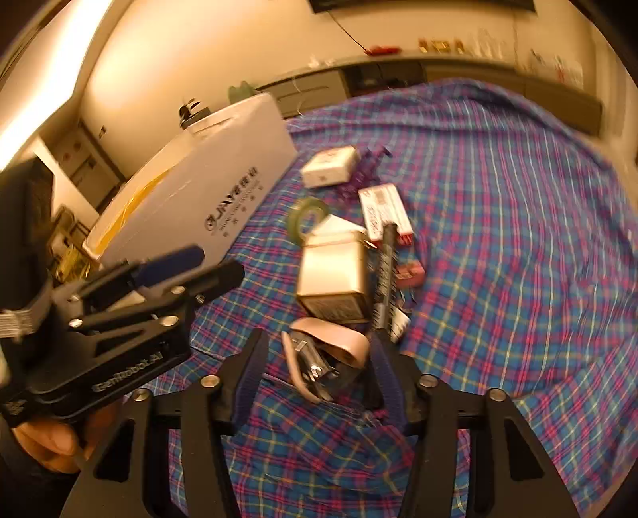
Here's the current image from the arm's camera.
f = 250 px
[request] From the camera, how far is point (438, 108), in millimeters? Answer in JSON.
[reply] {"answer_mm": 316}
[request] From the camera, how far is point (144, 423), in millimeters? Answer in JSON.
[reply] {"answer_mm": 48}
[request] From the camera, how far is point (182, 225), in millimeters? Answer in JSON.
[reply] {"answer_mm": 219}
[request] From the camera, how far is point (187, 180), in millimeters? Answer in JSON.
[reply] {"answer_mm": 213}
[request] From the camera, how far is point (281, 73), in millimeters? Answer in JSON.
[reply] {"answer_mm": 1476}
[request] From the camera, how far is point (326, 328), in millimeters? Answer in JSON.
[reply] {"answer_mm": 159}
